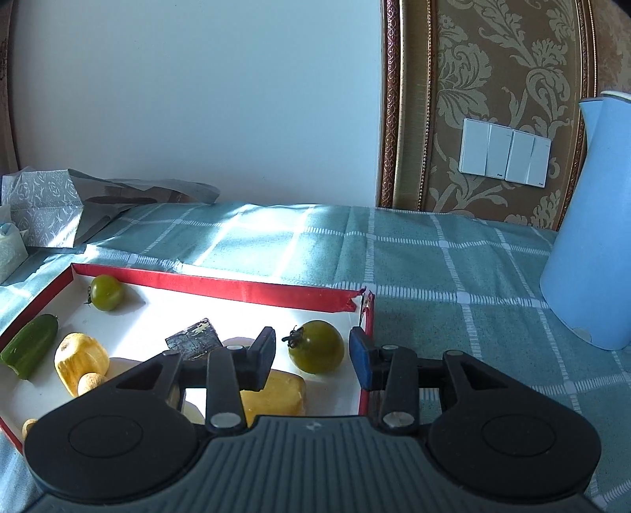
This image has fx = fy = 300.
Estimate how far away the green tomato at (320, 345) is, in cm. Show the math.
Real size ~ 2.9 cm
Edges: (292, 361), (340, 335)
Size in pixels = sqrt((340 - 292)**2 + (361 - 335)**2) = 55 px
Distance from the camera = focal length * real size / size in pixels = 300 * 2.9 / 55 = 15.8 cm
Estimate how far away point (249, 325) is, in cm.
21.3
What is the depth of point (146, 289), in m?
0.242
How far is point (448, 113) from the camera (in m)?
0.374
